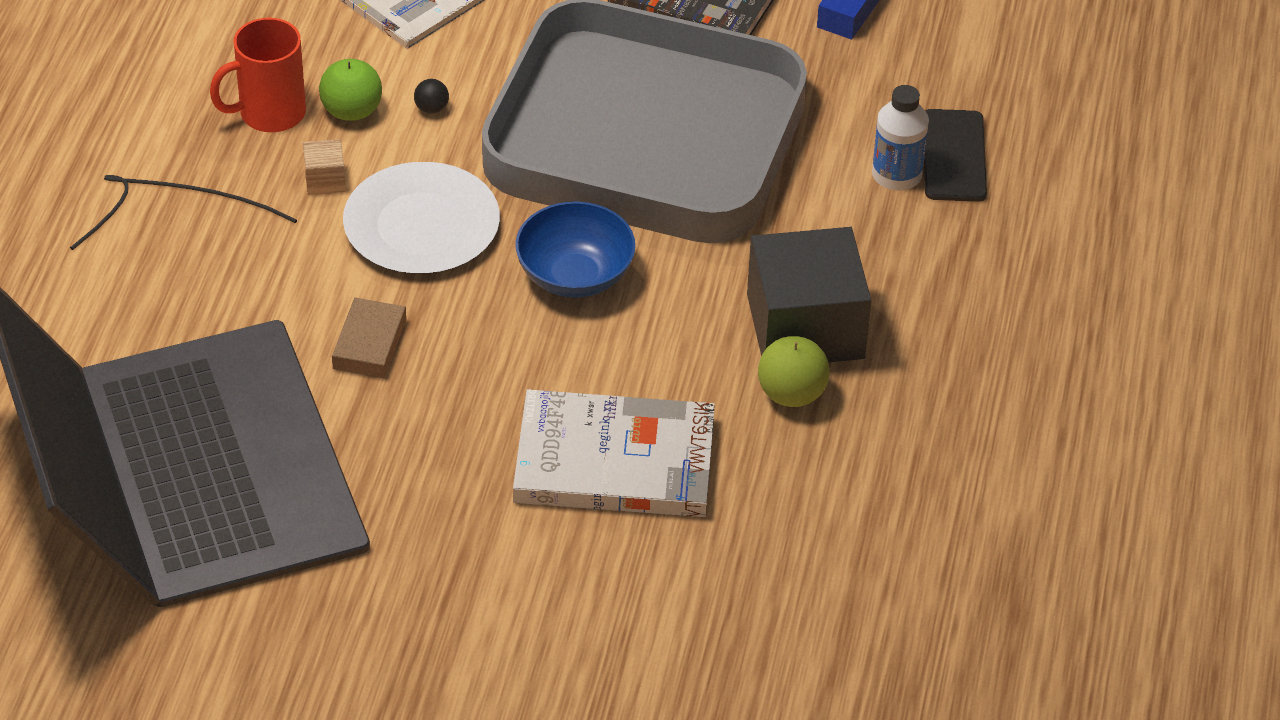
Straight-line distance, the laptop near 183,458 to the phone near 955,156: 0.9 metres.
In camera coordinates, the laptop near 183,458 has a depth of 3.3 metres.
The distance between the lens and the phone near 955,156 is 3.6 metres.
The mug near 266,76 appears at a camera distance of 3.5 metres.
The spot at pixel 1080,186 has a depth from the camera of 3.6 metres.
